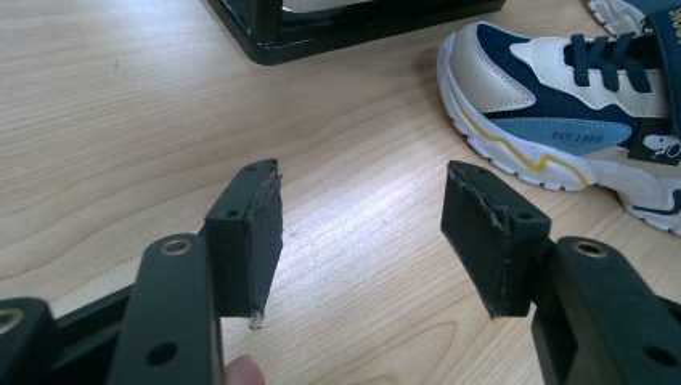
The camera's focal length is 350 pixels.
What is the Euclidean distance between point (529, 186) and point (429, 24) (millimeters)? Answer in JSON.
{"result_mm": 158}
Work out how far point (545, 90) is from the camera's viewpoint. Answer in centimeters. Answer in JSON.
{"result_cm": 19.4}
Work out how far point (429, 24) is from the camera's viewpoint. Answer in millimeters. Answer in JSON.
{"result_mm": 286}
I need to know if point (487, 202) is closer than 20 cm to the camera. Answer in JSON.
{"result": true}
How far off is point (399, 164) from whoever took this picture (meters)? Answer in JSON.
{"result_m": 0.203}
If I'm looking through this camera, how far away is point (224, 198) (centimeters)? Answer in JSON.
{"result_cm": 8.6}
